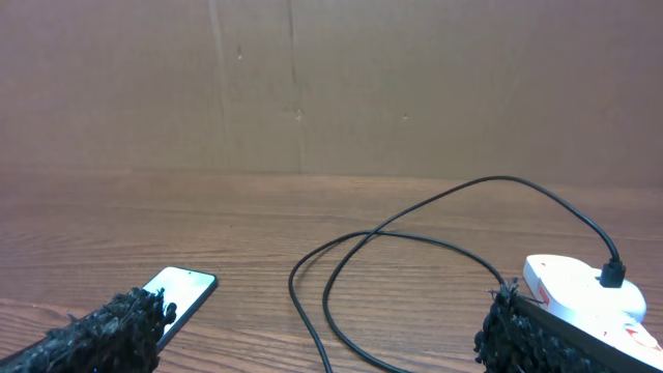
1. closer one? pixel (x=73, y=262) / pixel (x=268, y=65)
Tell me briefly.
Pixel (x=73, y=262) is closer to the camera.
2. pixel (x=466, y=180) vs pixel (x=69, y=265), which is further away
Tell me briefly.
Pixel (x=466, y=180) is more distant.
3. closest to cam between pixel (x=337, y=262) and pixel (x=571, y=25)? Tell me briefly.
Pixel (x=337, y=262), I think.
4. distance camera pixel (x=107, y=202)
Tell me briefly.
About 597 mm from the camera.
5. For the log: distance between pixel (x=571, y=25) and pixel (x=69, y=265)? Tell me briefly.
They're about 762 mm apart.
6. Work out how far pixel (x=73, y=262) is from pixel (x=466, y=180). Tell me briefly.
About 613 mm apart.
